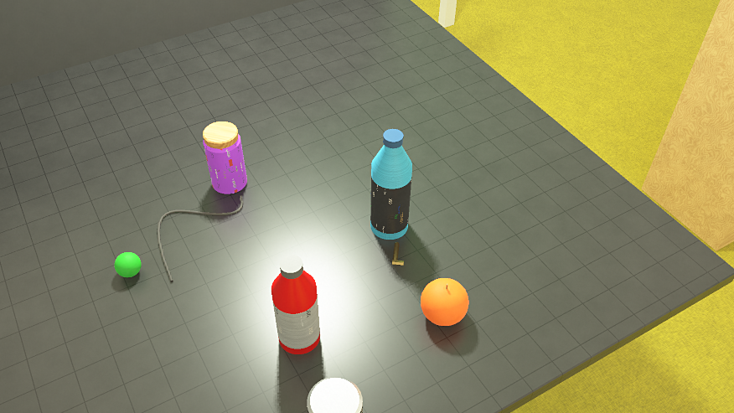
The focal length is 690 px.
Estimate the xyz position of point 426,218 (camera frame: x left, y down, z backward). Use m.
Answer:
(-0.103, 0.020, -1.179)

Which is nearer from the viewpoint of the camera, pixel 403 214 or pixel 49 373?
pixel 49 373

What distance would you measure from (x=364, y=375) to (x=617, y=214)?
0.537 metres

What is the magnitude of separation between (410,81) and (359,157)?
262 mm

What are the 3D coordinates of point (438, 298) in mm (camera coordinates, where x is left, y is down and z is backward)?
(-103, 133, -987)

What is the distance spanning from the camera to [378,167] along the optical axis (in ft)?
3.435

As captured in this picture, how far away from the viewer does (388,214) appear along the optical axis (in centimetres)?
109.9

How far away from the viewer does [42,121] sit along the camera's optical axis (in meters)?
1.351

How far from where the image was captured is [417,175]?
125.2 centimetres

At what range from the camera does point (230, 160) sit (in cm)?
115.5

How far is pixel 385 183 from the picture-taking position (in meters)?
1.053

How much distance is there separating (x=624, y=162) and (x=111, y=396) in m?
1.962

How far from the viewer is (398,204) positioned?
1.087m

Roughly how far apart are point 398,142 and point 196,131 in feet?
1.631

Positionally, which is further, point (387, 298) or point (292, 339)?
point (387, 298)

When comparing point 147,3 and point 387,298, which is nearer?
point 387,298

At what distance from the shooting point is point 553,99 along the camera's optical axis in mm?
2644
